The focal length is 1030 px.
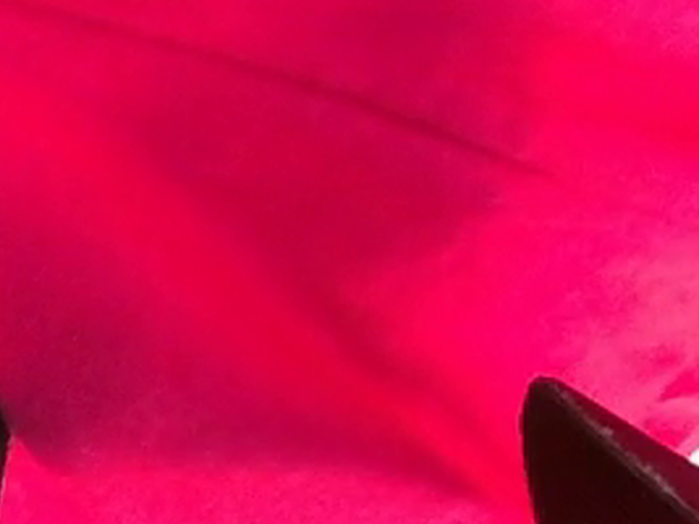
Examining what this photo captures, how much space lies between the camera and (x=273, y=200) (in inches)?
5.49

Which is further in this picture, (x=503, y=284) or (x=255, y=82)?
(x=503, y=284)

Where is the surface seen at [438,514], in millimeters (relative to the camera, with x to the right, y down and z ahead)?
(13, 39, 158)

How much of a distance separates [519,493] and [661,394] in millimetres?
33

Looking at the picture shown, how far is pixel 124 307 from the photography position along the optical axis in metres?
0.135

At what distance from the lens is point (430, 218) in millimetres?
146

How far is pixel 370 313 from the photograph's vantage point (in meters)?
0.149

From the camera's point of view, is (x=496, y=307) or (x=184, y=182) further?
(x=496, y=307)

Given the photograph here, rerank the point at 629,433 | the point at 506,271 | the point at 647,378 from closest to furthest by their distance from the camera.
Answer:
the point at 629,433, the point at 506,271, the point at 647,378

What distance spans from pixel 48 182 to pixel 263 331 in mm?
37

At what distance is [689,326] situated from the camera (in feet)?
0.559

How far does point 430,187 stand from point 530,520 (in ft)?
0.187

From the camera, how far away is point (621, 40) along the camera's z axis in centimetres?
13.7

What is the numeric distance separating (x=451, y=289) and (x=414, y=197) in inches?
0.62

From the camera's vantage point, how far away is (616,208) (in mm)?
152

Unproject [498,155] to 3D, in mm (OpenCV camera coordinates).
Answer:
(21, -15, 145)

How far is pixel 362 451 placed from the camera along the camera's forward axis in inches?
5.98

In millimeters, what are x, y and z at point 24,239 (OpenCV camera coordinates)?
(-42, -3, 129)

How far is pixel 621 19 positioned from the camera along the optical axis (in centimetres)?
13.6

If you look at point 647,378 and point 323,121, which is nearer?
point 323,121

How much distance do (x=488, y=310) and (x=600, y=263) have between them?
0.019 metres

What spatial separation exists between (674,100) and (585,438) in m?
0.051

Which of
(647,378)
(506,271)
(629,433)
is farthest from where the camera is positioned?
(647,378)
